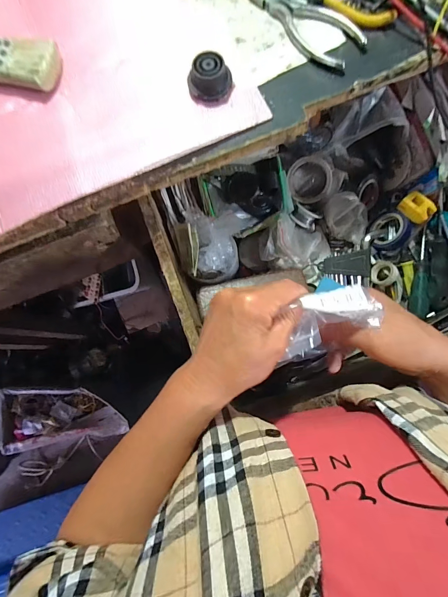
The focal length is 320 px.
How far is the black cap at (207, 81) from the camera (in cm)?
28.7
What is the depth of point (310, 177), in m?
0.429
